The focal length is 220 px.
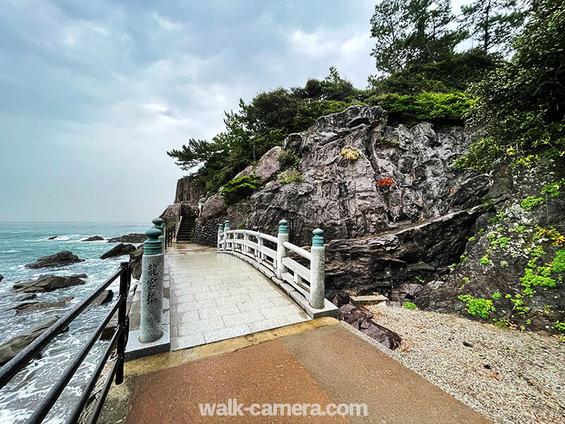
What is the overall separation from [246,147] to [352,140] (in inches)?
307

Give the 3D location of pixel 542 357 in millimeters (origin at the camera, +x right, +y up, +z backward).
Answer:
(3669, -2046, -3074)

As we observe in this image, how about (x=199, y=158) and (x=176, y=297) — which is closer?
(x=176, y=297)

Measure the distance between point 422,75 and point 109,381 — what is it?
2088cm

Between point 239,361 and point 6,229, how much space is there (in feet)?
364

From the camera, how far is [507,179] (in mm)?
5738

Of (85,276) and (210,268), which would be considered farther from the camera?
(85,276)

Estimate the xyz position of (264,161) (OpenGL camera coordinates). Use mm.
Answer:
(-1072, 3005, -12977)

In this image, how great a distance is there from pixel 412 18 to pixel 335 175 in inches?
770

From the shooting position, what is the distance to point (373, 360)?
8.07ft

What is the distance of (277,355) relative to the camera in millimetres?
2531

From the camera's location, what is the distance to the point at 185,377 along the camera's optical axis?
2.20 m

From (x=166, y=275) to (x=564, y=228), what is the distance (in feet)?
27.6

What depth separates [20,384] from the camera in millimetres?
4363

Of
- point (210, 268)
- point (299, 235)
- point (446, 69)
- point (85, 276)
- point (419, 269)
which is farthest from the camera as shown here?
point (446, 69)

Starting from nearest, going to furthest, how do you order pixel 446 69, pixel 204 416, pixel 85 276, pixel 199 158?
pixel 204 416 → pixel 85 276 → pixel 446 69 → pixel 199 158

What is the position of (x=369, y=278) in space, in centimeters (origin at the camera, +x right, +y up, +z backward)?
(292, -224, -731)

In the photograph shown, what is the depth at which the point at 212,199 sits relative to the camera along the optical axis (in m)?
14.8

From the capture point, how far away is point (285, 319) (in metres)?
3.31

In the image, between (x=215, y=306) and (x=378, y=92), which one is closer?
(x=215, y=306)

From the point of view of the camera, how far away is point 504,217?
4.99 m

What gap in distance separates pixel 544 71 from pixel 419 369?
6.50 meters

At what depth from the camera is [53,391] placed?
1.08 m
